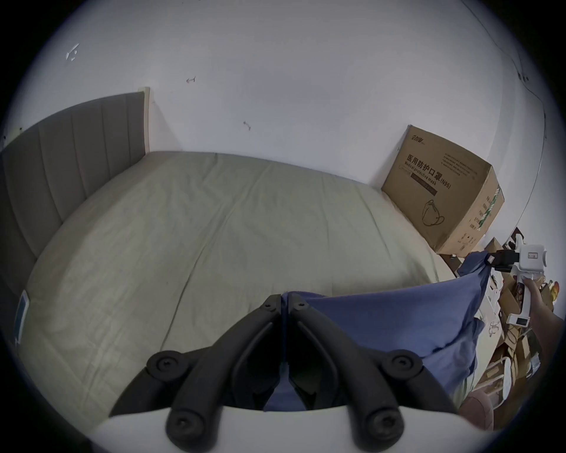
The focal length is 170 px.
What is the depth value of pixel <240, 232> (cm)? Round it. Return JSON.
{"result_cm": 39}
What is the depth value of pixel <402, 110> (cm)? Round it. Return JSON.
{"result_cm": 68}
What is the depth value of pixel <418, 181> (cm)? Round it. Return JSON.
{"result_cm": 71}
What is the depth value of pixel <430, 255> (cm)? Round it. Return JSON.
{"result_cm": 53}
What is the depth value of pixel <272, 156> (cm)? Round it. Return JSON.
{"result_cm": 85}
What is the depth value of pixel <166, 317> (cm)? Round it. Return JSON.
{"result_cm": 20}
